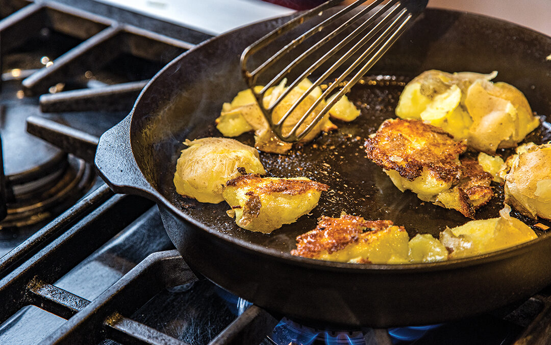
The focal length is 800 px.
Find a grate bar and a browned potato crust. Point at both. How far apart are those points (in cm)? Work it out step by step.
Grate bar: pixel (94, 98), depth ≈ 60.5 cm
Browned potato crust: pixel (429, 164), depth ≈ 51.5 cm
Offset across the image ≈ 24.3 cm
Depth offset = 60.5 - 51.5 = 9.0 cm
Total distance = √(offset across the image² + depth offset²) = √(24.3² + 9.0²) = 25.9 cm
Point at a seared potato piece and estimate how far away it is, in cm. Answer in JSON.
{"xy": [469, 108], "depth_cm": 57.2}
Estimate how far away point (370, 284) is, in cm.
40.1
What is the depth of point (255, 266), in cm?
41.3
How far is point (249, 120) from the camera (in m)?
0.572
